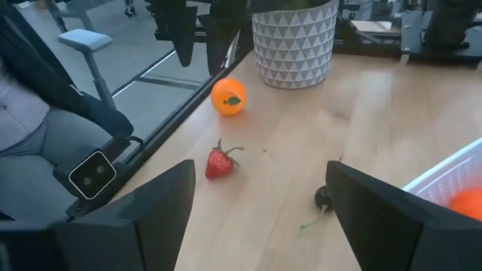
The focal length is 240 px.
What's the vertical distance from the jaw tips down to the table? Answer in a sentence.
The tips are 5.6in up.
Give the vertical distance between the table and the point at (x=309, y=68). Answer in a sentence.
It's 1.5in up.
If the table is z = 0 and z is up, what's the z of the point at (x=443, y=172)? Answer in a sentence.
It's 3.2in up.
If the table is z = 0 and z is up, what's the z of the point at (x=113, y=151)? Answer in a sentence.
Its height is 1.4in.
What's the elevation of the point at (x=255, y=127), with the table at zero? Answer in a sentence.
Its height is 0.0in.
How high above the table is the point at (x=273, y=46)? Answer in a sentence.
It's 3.1in up.
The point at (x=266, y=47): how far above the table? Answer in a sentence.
It's 2.8in up.
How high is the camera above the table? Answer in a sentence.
The camera is at 9.1in.
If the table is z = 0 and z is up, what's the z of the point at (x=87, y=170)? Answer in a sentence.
It's 1.8in up.
